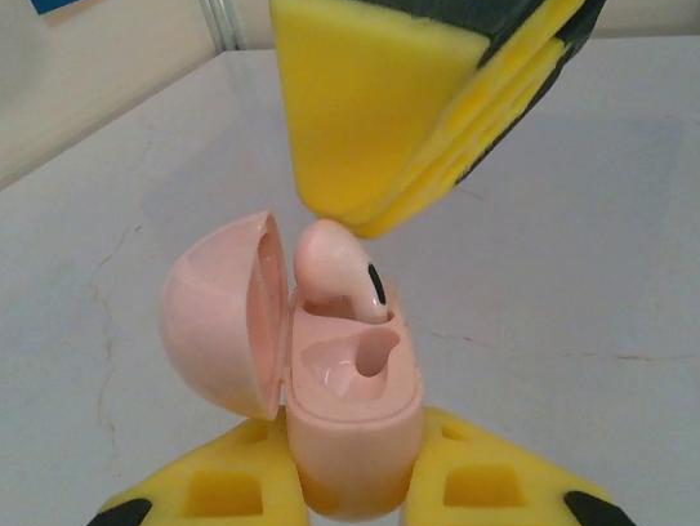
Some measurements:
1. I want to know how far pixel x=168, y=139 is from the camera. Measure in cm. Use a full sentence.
Relative to the camera, pixel x=168, y=139 sits at a depth of 54.2 cm.
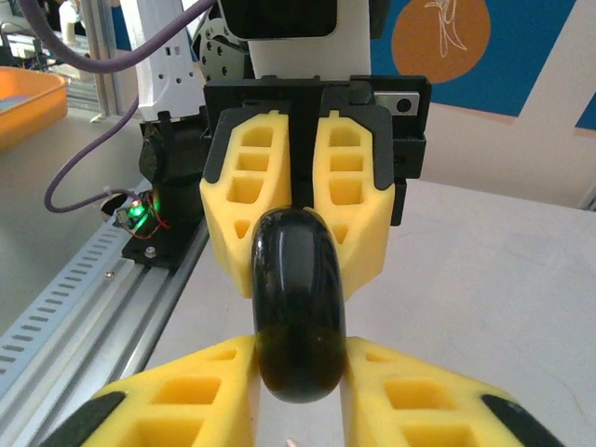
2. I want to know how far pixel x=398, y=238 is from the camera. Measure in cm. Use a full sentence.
Relative to the camera, pixel x=398, y=238 sits at a depth of 53.3 cm.
